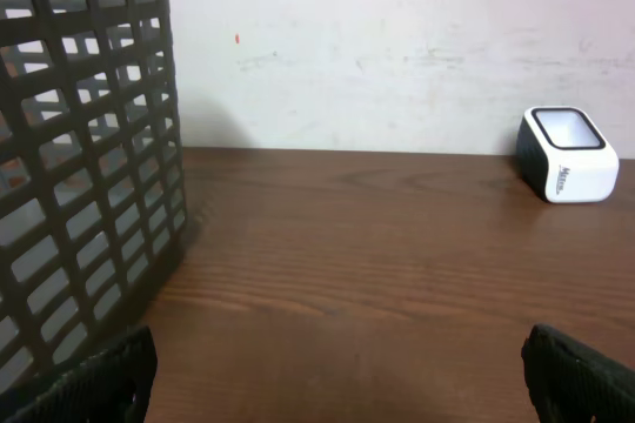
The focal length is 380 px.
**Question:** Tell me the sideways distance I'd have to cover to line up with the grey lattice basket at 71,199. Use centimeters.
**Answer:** left by 15.4

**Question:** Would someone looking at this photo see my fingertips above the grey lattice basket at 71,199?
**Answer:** no

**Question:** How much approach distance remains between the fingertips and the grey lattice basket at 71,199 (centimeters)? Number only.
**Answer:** 13.0

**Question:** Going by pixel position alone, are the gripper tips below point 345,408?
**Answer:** no

